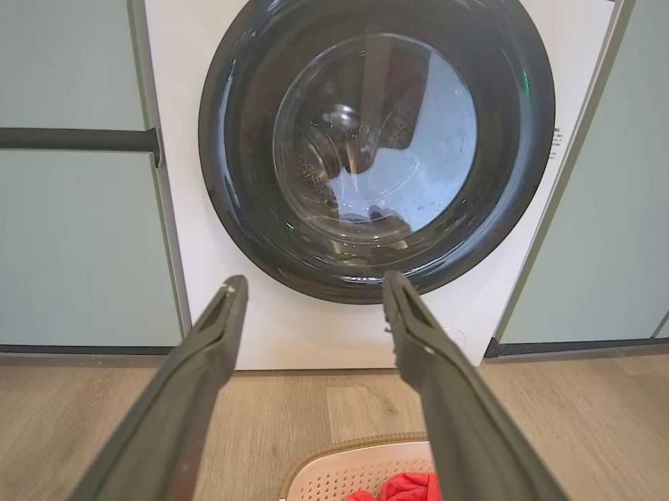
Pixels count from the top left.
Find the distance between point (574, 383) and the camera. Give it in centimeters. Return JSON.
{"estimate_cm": 78.8}

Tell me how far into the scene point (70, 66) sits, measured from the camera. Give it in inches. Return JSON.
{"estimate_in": 15.7}

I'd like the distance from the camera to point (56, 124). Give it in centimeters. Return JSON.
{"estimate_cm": 43.0}

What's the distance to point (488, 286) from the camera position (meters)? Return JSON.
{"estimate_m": 0.641}

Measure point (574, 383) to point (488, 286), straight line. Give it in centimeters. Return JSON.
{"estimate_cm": 38.4}

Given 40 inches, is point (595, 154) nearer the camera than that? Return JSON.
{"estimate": true}

